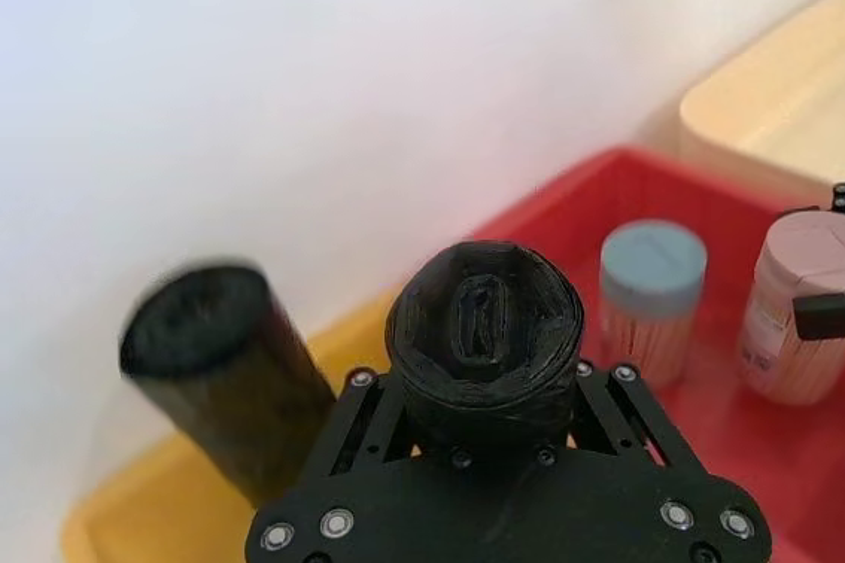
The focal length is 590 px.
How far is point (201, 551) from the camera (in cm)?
26.8
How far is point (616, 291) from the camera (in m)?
0.276
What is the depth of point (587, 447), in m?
0.145
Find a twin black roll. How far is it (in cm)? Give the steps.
Pixel: (485, 325)
Edge pixels: (484, 242), (484, 452)
Size in the image = 452 - 242 = 210 px
Actual size: about 4.5 cm
Distance from the camera = focal length * actual size / size in the image = 590 * 4.5 / 210 = 12.6 cm
